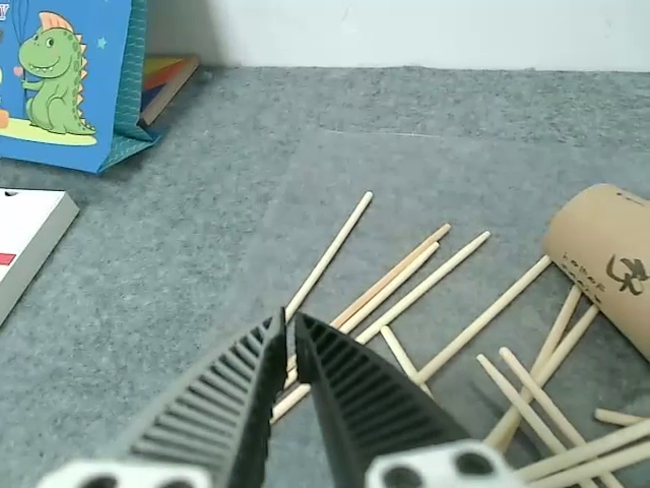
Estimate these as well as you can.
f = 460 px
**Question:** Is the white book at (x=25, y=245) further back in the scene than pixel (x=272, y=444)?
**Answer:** yep

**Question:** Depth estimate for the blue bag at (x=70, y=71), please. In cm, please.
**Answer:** 37.1 cm

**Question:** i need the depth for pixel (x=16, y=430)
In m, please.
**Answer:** 0.262 m

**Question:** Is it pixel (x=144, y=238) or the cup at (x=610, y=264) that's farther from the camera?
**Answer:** pixel (x=144, y=238)

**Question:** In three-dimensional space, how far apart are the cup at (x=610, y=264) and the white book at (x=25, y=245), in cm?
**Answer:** 36.7 cm

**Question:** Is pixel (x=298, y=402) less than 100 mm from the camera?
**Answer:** nope

